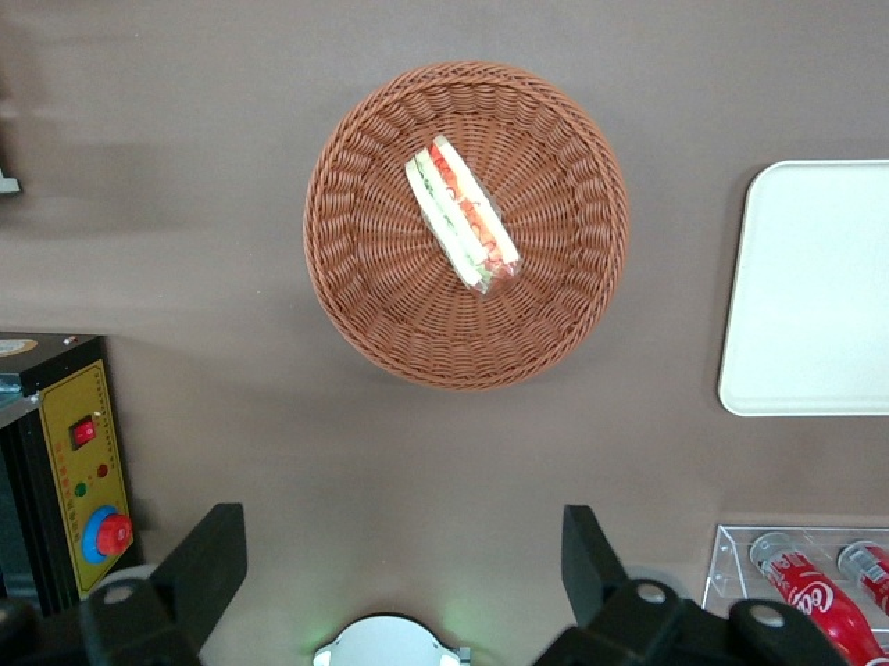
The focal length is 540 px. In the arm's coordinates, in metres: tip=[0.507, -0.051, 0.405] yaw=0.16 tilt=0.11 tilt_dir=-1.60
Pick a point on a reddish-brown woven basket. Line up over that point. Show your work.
Reddish-brown woven basket: pixel (391, 290)
Going straight down, the gripper lands at: (441, 286)
Error right in the image ≈ -0.052 m
Error up in the image ≈ -0.004 m
Image right, in the arm's axes = (cos(yaw), sin(yaw)) = (cos(0.16), sin(0.16)) = (0.987, 0.159)
Image up, in the arm's axes = (-sin(yaw), cos(yaw)) = (-0.159, 0.987)
Move = error right × image right + error up × image up = -0.052 × (0.987, 0.159) + (-0.004) × (-0.159, 0.987) = (-0.051, -0.012) m
Target = tip + move = (0.507, -0.051) + (-0.051, -0.012) = (0.456, -0.063) m
Length of the move = √((-0.051)² + (-0.012)²) = 0.052 m
Lined up before moving (within 0.02 m)? 0.052 ≥ 0.02, so no
